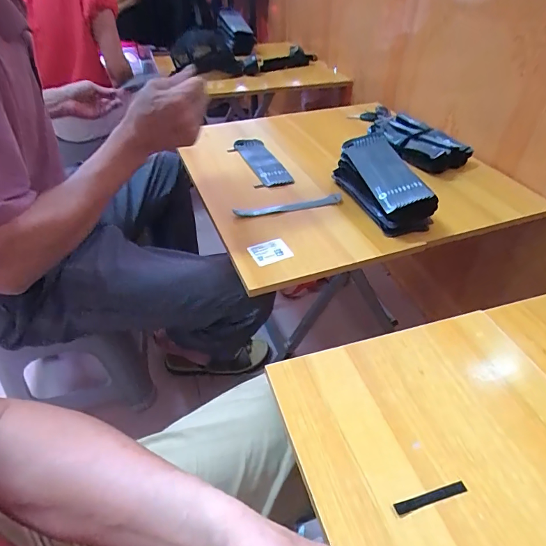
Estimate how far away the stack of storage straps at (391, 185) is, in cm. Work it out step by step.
Edge pixels: (345, 142), (428, 229)
Physical size: about 21.1 cm
Size in pixels = sqrt((428 - 345)^2 + (229 - 142)^2) = 120 px
Focal length: about 400 px
Distance = focal length * physical size / size in pixels = 400 * 21.1 / 120 = 70.3 cm
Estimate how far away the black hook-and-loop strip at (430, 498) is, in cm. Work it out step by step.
Edge pixels: (395, 511), (464, 485)
Physical size: about 6.5 cm
Size in pixels = sqrt((464 - 395)^2 + (511 - 485)^2) = 74 px
Distance = focal length * physical size / size in pixels = 400 * 6.5 / 74 = 35.1 cm
